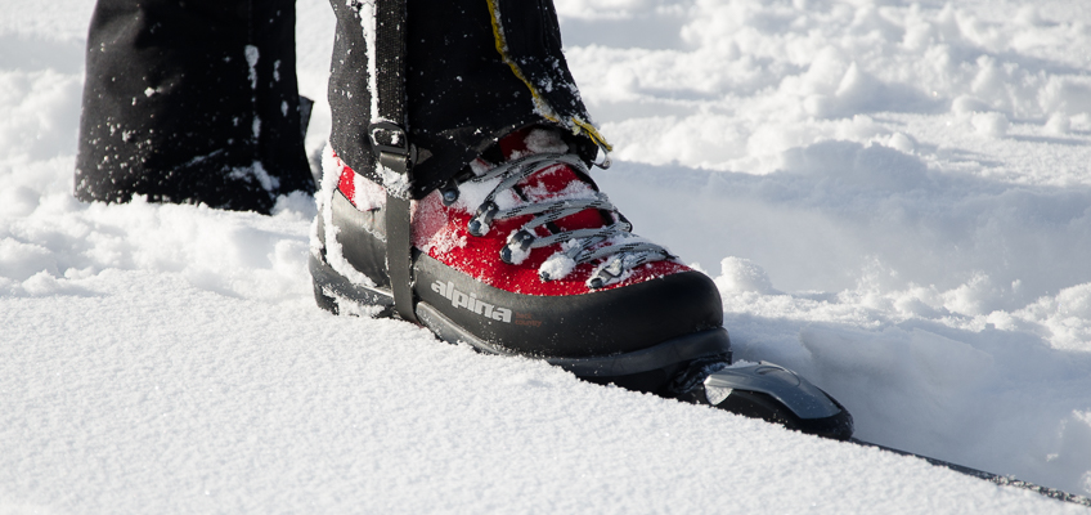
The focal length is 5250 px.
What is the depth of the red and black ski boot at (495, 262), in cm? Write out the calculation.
Edge pixels: (321, 199), (723, 310)
Actual size ≈ 29.2 cm
Size in pixels = √((723 - 321)² + (310 - 199)²) = 417 px
Depth = focal length × actual size / size in pixels = 5250 × 29.2 / 417 = 367.6 cm
